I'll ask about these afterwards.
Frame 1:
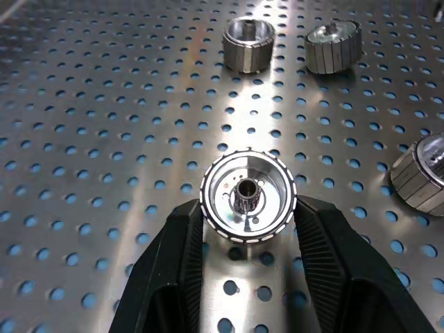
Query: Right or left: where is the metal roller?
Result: Right.
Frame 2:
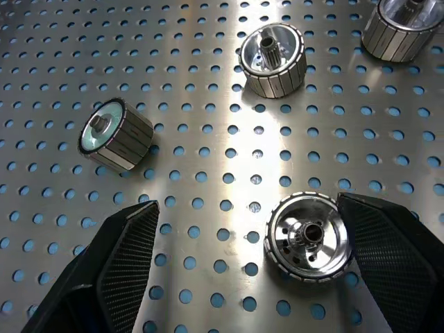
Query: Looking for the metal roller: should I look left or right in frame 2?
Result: Left.
